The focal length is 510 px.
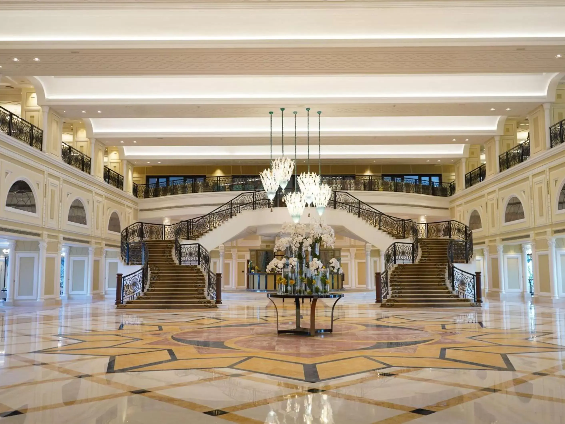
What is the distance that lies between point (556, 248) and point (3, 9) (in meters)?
14.9

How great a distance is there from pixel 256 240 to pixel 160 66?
49.7ft

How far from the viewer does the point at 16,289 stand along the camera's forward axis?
48.0 feet

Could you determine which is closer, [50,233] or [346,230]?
[50,233]

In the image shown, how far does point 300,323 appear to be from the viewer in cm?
897

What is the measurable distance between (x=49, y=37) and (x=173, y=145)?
8697 millimetres

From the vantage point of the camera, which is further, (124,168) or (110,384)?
(124,168)

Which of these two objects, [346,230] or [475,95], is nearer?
[475,95]

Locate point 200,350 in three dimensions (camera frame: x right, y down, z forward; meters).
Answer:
(-0.96, 1.63, 6.04)

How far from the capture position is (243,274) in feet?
85.0

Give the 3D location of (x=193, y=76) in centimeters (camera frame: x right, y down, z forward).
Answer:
(-239, -361, 1376)

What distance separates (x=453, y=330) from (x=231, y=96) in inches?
354

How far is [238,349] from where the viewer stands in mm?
6110

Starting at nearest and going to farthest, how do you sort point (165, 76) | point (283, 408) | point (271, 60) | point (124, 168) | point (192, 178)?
point (283, 408)
point (271, 60)
point (165, 76)
point (124, 168)
point (192, 178)

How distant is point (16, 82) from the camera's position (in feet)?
48.0

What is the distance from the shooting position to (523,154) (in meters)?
16.6

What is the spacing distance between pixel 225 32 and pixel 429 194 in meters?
15.4

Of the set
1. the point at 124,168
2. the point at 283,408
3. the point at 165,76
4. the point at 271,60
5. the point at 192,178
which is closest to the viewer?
the point at 283,408

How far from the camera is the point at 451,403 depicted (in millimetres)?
3575

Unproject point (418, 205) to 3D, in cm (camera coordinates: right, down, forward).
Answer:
(593, -29, 2240)

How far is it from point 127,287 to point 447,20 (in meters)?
10.0

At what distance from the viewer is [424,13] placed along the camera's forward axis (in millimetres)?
9999

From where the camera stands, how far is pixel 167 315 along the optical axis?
1105 cm
